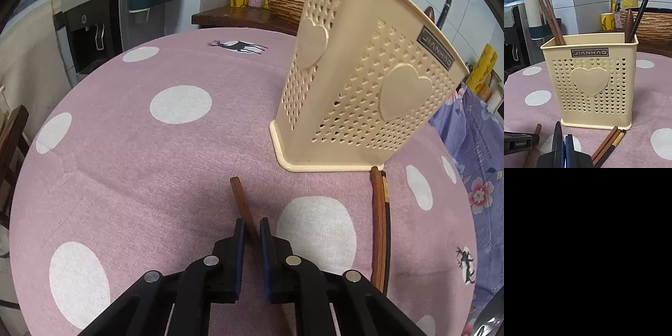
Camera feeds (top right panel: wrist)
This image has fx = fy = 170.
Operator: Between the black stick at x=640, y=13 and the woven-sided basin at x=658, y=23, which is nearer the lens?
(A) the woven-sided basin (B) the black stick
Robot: (B)
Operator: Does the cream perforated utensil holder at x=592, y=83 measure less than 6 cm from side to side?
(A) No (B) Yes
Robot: (A)
